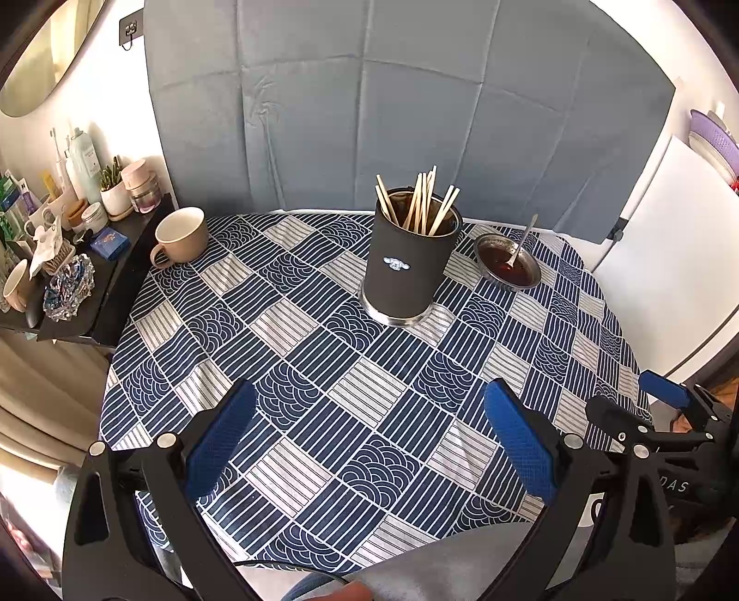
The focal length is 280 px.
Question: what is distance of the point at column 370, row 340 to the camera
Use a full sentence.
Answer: The point at column 370, row 340 is at a depth of 0.396 m.

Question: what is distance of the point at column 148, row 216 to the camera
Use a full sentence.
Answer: The point at column 148, row 216 is at a depth of 0.418 m.

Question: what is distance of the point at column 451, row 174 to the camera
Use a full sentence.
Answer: The point at column 451, row 174 is at a depth of 0.511 m.

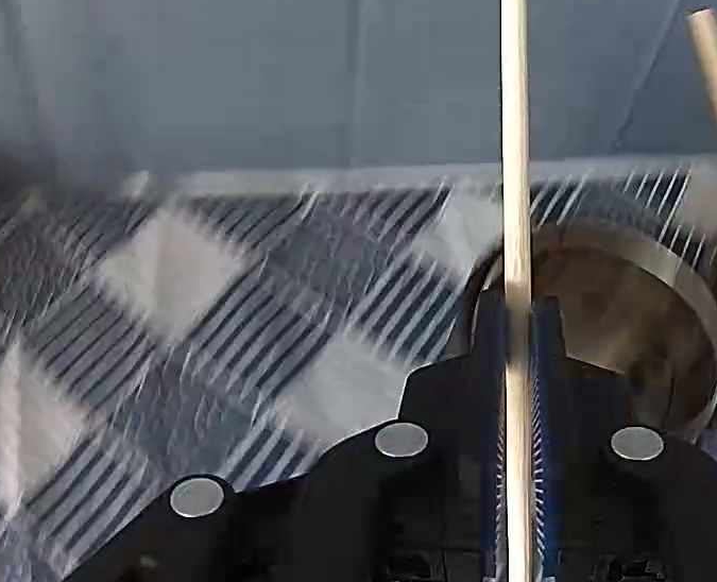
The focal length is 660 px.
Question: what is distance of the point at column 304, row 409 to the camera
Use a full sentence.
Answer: The point at column 304, row 409 is at a depth of 0.370 m.

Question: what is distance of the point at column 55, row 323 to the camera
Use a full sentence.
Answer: The point at column 55, row 323 is at a depth of 0.384 m.

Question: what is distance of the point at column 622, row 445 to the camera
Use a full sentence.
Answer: The point at column 622, row 445 is at a depth of 0.080 m.

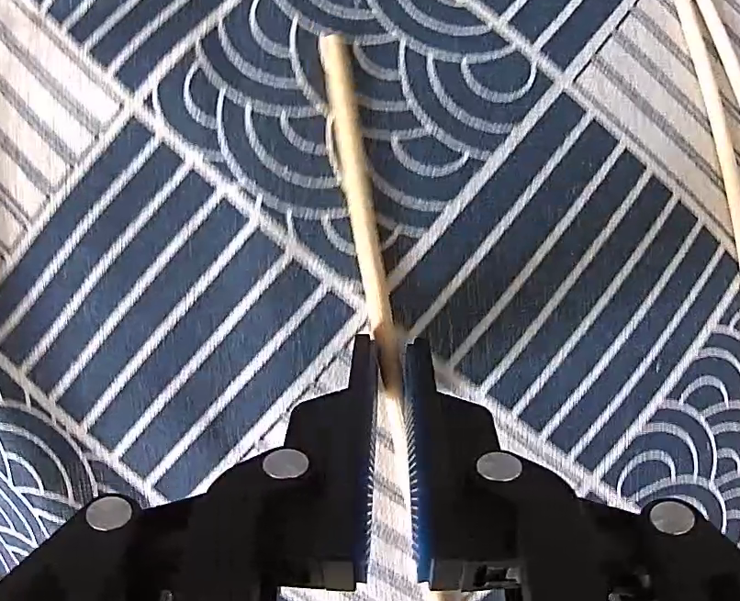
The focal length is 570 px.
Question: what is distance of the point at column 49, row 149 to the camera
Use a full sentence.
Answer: The point at column 49, row 149 is at a depth of 0.124 m.

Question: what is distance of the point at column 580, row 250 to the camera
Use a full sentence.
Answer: The point at column 580, row 250 is at a depth of 0.132 m.

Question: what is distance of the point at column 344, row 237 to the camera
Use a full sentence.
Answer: The point at column 344, row 237 is at a depth of 0.129 m.

